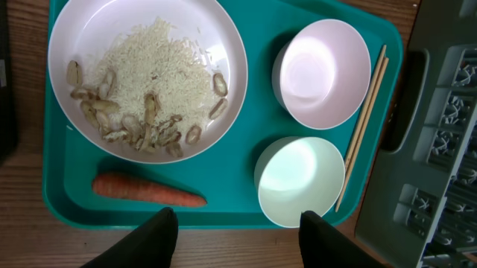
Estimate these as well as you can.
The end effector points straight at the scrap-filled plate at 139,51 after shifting 9.8 centimetres to the left and 4.1 centimetres up.
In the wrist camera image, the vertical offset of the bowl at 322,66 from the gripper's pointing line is 1.6 centimetres up.
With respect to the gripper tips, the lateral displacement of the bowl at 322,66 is 10.5 centimetres to the right.
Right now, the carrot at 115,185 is 19.7 centimetres from the gripper tips.
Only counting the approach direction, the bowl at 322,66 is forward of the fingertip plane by 24.1 centimetres.
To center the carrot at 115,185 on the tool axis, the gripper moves 12.6 centimetres to the left and 8.3 centimetres down.
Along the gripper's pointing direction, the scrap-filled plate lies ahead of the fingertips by 18.1 centimetres.
